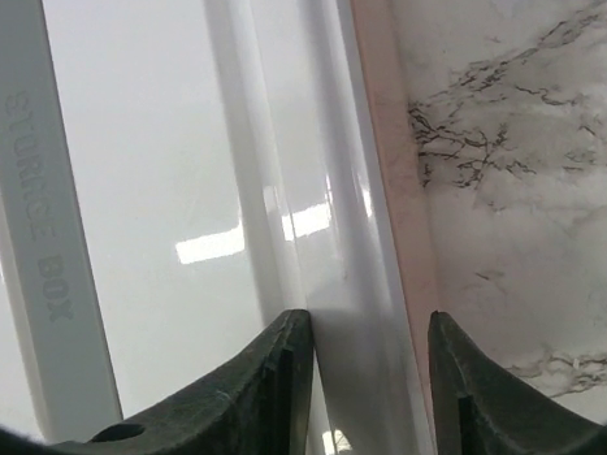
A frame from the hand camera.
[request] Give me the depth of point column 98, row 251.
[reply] 0.183 m from the camera.
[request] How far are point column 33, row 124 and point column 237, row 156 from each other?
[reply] About 0.079 m, straight-line.
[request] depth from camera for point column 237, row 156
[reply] 0.156 m from the camera.
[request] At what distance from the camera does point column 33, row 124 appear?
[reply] Maybe 0.195 m.
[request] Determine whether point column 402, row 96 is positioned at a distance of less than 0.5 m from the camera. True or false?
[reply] true
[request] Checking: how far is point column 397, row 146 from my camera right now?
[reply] It's 0.295 m away.
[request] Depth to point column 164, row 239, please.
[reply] Its depth is about 0.170 m.
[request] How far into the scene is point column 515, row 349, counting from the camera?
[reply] It's 0.271 m away.
